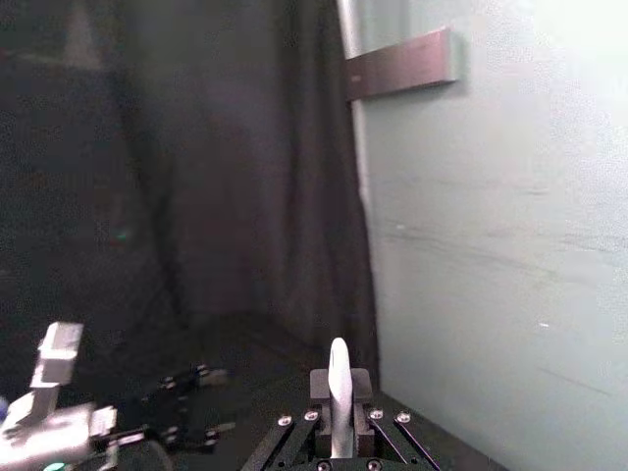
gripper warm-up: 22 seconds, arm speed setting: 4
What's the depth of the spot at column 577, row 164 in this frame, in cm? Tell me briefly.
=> 59.1 cm or so.
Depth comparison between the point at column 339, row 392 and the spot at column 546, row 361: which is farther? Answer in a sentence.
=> I think the spot at column 546, row 361.
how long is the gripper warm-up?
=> 22 seconds
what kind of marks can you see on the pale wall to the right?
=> faint dark scuffs and streaks
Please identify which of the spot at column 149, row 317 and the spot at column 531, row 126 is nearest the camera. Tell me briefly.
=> Looks like the spot at column 531, row 126.
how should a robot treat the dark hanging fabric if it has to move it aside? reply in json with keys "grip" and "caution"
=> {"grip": "pinch a fold lightly near the edge", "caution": "move slowly so it doesn't snag or get pulled down"}
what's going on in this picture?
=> a gripper's view of a corner with a black curtain on the left, a pale wall on the right, and some blurry metal and black equipment at the lower left.
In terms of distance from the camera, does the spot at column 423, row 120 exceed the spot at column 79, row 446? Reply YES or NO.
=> YES
